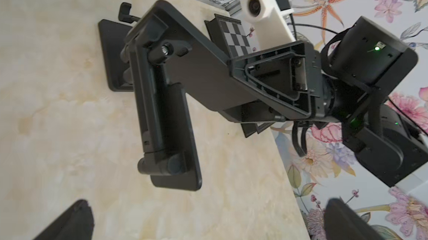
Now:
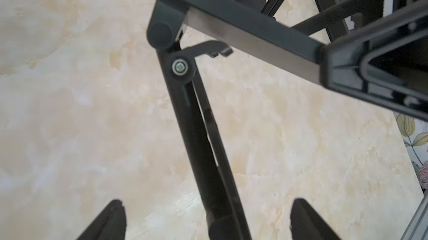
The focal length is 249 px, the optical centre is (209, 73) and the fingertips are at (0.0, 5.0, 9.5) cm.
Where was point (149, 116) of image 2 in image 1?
[57, 185]
